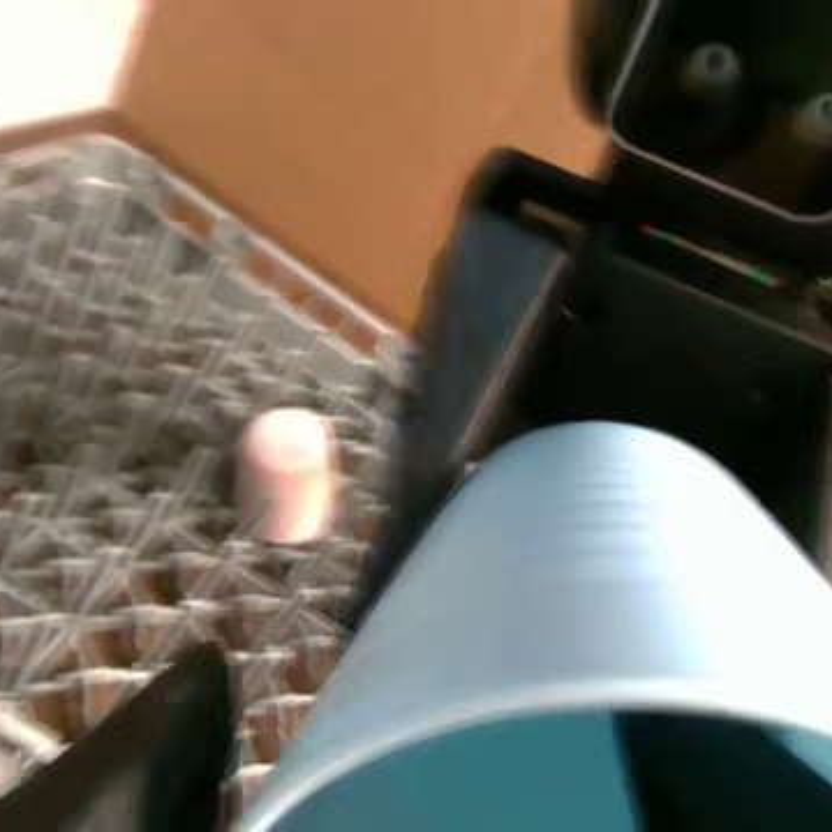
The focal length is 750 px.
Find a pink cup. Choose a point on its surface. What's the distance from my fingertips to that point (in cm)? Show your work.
Where the fingertips would meet: pixel (425, 683), depth ~ 9.5 cm
Pink cup: pixel (285, 472), depth ~ 51.5 cm
Ahead = object depth - fingertip depth = 51.5 - 9.5 = 42.0 cm
Right of the fingertips ~ -10.0 cm
Down from the fingertips ~ 0.4 cm
Straight-line distance = sqrt(ahead**2 + right**2 + down**2) = sqrt(42.0**2 + (-10.0)**2 + 0.4**2) = 43.2 cm
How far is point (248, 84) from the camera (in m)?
0.855
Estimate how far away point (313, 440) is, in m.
0.532
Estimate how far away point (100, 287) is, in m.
0.640
